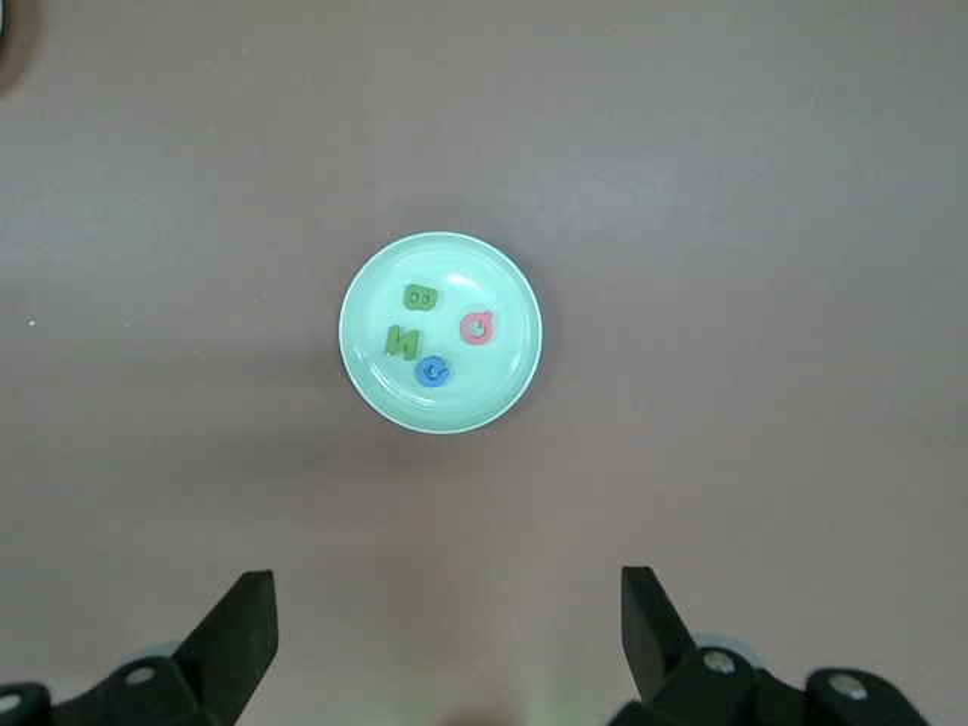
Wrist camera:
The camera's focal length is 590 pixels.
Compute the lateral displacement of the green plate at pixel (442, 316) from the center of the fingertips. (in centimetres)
3.0 left
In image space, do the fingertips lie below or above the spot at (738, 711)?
above
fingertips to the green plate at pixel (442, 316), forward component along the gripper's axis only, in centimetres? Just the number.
43.5
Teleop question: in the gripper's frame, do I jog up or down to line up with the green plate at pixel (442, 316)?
up
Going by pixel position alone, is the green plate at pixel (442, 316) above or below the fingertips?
above
